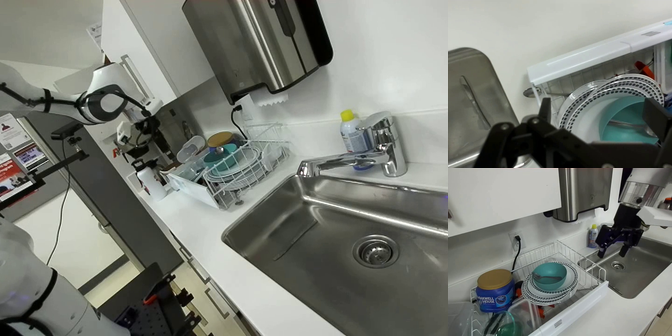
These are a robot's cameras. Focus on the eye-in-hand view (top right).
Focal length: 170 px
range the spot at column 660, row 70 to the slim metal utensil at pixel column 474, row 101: 59 centimetres
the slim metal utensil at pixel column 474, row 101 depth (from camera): 59 centimetres
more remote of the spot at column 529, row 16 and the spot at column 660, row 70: the spot at column 660, row 70
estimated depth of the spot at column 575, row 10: 42 centimetres
